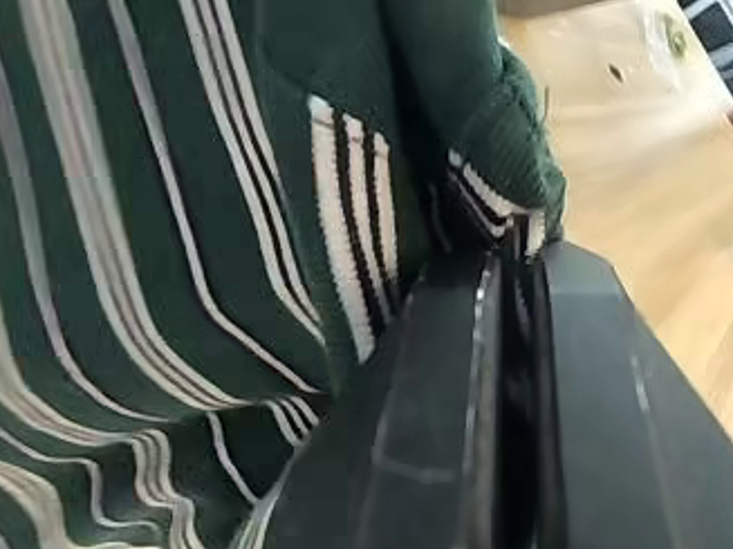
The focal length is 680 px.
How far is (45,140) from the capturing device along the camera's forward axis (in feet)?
0.40

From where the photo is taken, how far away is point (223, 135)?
10.4 centimetres

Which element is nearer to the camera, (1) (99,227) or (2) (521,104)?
(2) (521,104)

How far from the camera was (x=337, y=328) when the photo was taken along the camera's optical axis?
92 mm

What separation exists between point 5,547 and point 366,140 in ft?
0.52

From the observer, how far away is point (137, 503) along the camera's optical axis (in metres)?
0.17

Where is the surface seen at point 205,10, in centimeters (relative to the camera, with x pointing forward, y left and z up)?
(9.8, 2.2, 3.6)

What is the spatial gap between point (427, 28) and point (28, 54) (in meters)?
0.07

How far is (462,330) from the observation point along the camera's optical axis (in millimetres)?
69

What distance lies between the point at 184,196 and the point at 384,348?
2.21 inches

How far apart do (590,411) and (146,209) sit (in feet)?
0.27

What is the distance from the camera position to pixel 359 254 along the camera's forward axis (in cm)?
8.6

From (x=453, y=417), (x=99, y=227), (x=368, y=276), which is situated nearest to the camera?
(x=453, y=417)

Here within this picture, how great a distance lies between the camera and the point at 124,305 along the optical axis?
0.413ft

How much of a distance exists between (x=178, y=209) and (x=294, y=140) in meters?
0.04

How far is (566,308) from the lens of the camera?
0.224 feet

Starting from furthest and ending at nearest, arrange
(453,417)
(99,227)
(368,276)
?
1. (99,227)
2. (368,276)
3. (453,417)

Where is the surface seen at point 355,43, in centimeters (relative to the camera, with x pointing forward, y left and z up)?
(8.1, 0.1, 2.7)

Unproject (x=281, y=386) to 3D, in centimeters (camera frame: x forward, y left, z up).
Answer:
(12.5, 1.4, -1.9)

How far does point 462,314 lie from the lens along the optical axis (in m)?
0.07

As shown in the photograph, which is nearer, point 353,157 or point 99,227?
point 353,157

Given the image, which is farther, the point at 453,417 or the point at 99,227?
the point at 99,227

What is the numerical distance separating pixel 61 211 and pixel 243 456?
0.06 metres
